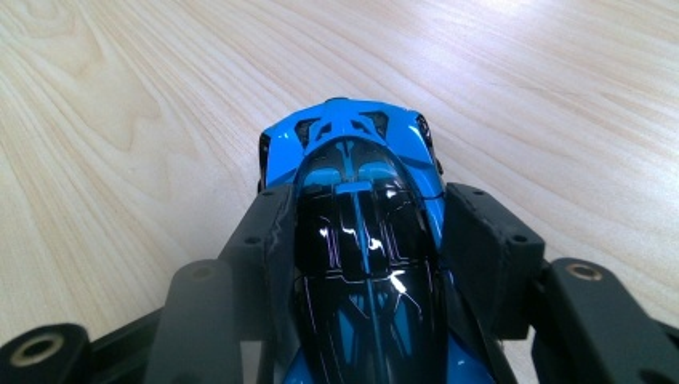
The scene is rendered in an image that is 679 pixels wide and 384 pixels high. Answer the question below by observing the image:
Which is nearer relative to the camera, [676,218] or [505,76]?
[676,218]

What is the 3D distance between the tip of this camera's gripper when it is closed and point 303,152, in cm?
3.0

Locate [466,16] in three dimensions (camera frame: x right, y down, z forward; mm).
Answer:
(78, -107, 211)

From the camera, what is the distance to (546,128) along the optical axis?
6.26 inches

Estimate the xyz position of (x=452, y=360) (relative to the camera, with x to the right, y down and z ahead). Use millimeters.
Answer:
(25, 37, 76)

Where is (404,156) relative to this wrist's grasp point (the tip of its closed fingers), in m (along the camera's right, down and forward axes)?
(0.013, -0.018, 0.002)

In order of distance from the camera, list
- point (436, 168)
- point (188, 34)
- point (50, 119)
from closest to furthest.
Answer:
point (436, 168), point (50, 119), point (188, 34)

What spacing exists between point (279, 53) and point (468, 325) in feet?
0.592

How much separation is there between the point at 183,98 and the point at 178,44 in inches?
2.10

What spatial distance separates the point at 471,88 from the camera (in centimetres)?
17.7

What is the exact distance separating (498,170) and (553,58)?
0.085 m

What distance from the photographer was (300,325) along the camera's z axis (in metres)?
0.080

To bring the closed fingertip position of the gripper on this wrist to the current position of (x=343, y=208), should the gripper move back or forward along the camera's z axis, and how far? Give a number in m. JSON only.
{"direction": "back", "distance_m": 0.023}

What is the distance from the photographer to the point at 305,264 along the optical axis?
0.278 feet

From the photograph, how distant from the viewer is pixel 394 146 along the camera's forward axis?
11.8 centimetres

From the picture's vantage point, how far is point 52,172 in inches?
6.61

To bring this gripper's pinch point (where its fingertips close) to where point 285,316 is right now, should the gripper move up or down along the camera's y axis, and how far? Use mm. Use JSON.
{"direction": "down", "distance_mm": 22}

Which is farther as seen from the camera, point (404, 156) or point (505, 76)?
point (505, 76)

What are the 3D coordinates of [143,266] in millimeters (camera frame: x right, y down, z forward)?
(-77, 30, 137)

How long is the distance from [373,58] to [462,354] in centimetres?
16.3

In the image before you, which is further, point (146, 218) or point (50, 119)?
point (50, 119)

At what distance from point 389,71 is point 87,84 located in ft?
0.579

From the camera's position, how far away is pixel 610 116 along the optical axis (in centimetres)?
16.0

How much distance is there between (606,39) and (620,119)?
2.44 inches

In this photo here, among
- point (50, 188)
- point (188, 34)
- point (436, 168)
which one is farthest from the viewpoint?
point (188, 34)

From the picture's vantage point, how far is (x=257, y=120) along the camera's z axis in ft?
0.578

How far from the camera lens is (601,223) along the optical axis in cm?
13.2
